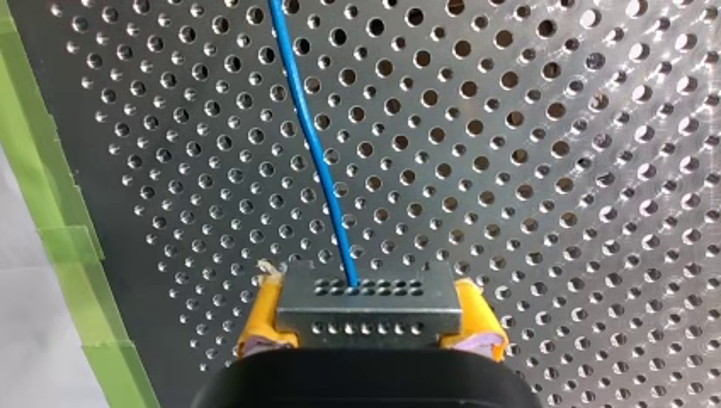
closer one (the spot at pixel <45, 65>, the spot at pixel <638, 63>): the spot at pixel <638, 63>
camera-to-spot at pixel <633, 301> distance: 29.1 cm
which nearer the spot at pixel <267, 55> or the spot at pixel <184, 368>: the spot at pixel <267, 55>
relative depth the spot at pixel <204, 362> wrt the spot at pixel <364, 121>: 8.3 cm
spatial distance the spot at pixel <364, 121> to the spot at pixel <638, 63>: 13.6 cm
